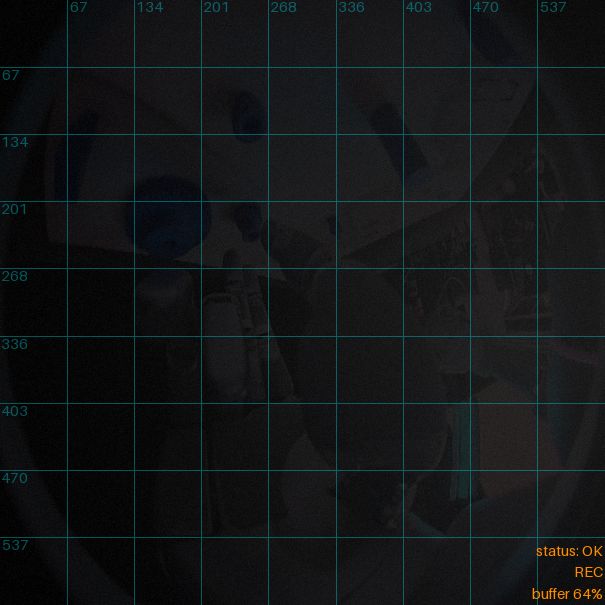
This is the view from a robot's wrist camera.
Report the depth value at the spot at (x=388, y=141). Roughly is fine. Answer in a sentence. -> Measured from the camera, the spot at (x=388, y=141) is 7 centimetres away.
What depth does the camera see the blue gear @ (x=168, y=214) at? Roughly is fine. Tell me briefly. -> The blue gear @ (x=168, y=214) sits 8 centimetres from the camera.
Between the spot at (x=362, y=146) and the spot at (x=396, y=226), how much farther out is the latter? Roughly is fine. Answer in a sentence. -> Depth-wise, the spot at (x=396, y=226) exceeds the spot at (x=362, y=146) by 17 centimetres.
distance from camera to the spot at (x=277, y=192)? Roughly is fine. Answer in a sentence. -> The range from the camera to the spot at (x=277, y=192) is 12 centimetres.
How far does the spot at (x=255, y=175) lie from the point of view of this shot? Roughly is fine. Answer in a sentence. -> Judging by eye, the spot at (x=255, y=175) is 10 centimetres from the camera.
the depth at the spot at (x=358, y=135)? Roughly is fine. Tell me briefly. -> The depth at the spot at (x=358, y=135) is 8 centimetres.
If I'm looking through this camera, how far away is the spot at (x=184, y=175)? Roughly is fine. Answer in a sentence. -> From where the picture was taken, the spot at (x=184, y=175) is about 8 centimetres away.
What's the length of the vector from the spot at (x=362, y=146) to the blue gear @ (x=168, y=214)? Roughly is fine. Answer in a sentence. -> The vector from the spot at (x=362, y=146) to the blue gear @ (x=168, y=214) has a length of 13 centimetres.
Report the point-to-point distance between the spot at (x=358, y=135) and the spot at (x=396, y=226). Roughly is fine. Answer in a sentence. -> The straight-line distance between the spot at (x=358, y=135) and the spot at (x=396, y=226) is 23 centimetres.
